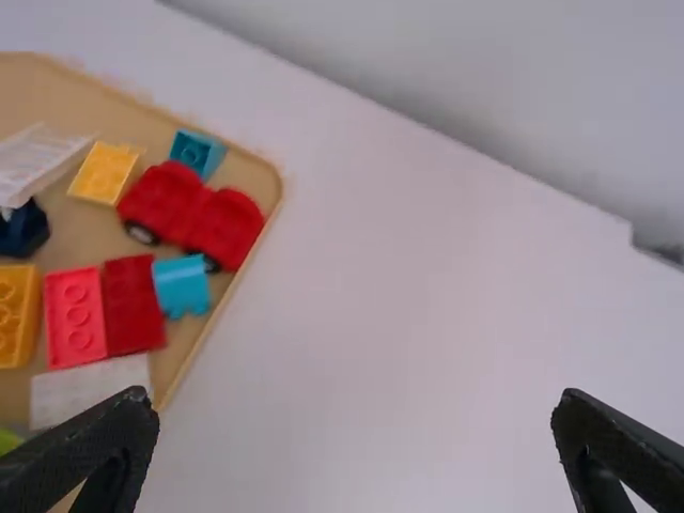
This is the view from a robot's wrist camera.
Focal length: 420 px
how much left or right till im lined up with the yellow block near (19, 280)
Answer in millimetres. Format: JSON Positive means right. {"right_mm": -209}
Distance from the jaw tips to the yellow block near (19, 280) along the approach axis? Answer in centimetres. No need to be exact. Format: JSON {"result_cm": 16}
